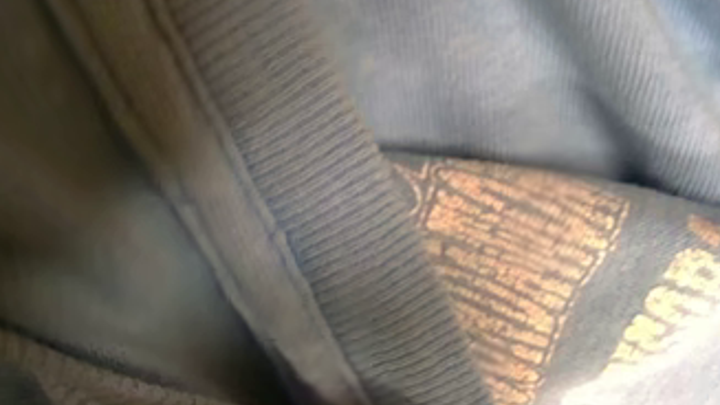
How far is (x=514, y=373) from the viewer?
94mm

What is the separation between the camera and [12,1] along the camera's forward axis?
0.076m

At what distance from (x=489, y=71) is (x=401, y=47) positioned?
1.2 centimetres

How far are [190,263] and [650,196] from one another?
0.192ft

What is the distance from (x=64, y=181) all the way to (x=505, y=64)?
0.178 ft

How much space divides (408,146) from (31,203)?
4.5cm

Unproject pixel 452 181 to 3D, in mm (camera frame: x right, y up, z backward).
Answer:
(11, 3, -89)

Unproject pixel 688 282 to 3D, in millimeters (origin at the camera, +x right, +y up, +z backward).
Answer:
(42, -10, -89)

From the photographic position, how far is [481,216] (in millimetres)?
89

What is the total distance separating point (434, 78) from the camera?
8.9 cm

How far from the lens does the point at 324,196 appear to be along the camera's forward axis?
0.084 metres

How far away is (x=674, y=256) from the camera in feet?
0.290

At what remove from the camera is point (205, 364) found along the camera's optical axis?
9.1 centimetres

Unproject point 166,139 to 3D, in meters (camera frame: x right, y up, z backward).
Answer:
(-0.022, 0.007, -0.081)

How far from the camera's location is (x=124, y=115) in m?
0.080

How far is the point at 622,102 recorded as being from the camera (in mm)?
91

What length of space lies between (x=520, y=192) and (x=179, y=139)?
4.1 cm
